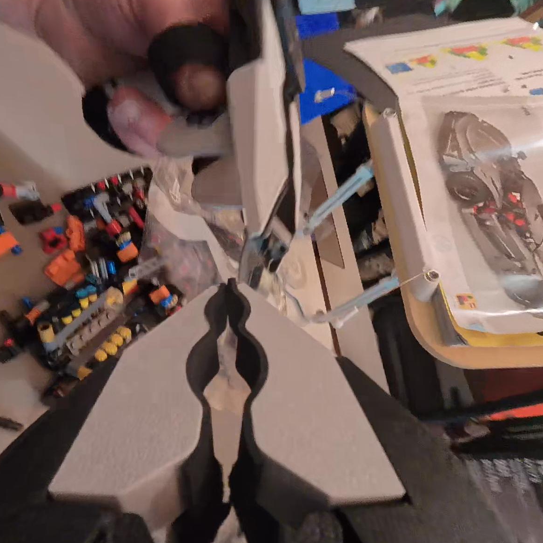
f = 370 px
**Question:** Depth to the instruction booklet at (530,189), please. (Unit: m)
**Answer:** 0.408

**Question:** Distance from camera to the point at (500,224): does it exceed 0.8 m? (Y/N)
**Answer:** N

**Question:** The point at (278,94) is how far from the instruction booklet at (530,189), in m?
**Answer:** 0.343

